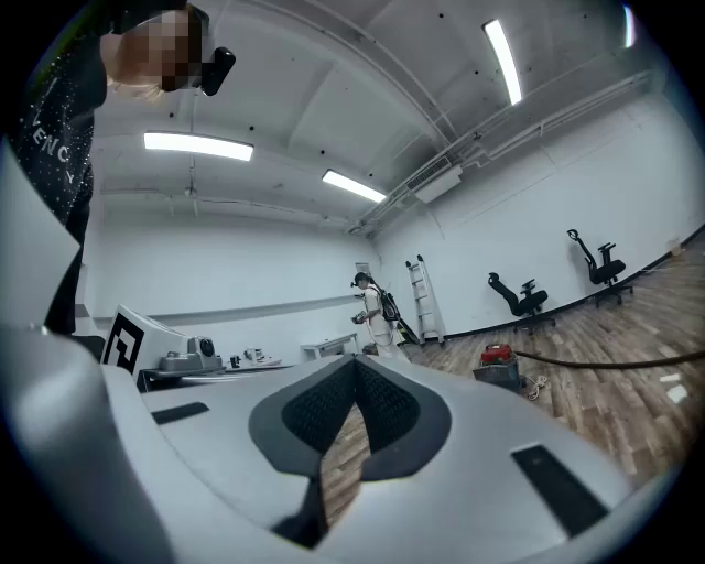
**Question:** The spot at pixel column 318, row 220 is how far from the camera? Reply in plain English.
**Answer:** I'd estimate 3.51 meters.

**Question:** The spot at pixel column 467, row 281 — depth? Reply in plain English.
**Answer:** I'd say 3.01 meters.

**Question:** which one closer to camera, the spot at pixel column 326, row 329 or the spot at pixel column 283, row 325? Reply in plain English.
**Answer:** Should be the spot at pixel column 283, row 325.

